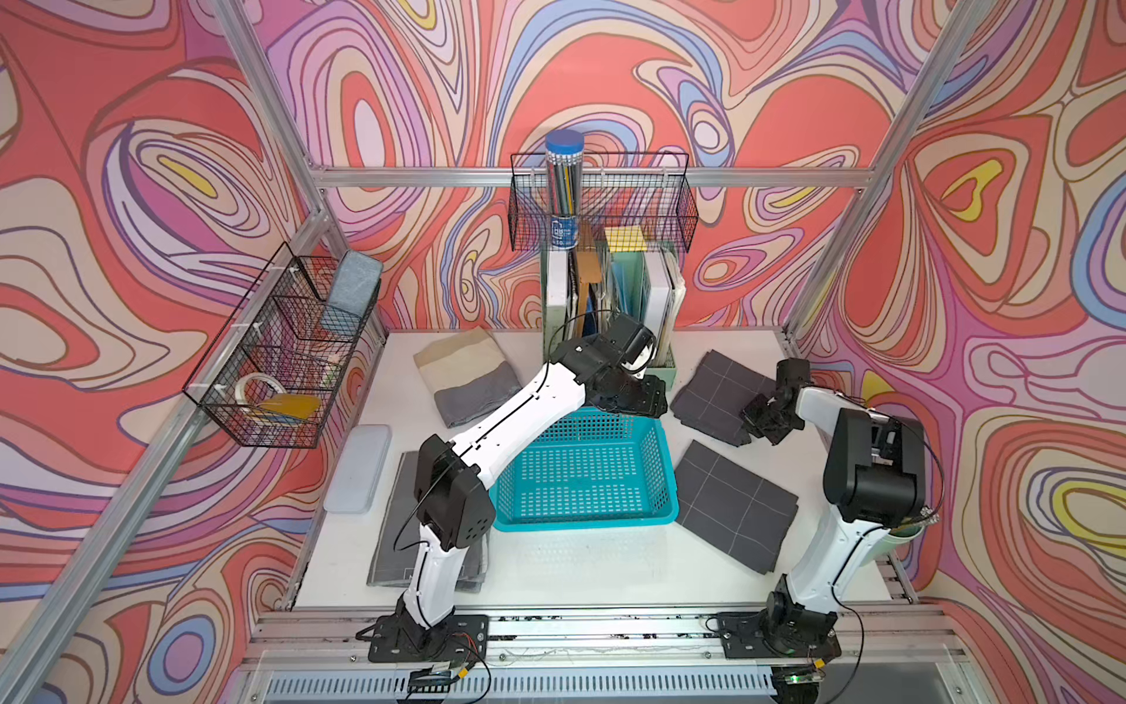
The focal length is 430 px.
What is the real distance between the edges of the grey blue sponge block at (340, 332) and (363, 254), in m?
0.15
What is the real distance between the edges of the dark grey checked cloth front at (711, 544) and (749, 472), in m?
0.18
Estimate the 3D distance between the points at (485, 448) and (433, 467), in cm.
6.2
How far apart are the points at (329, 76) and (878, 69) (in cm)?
99.9
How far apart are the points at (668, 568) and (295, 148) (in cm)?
110.0
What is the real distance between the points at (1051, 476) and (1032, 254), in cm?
31.4
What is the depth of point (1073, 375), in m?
0.57
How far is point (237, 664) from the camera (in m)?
0.72
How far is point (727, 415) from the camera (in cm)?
103.7
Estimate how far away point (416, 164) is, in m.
0.91
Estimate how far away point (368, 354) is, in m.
1.22
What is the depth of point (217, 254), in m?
0.68
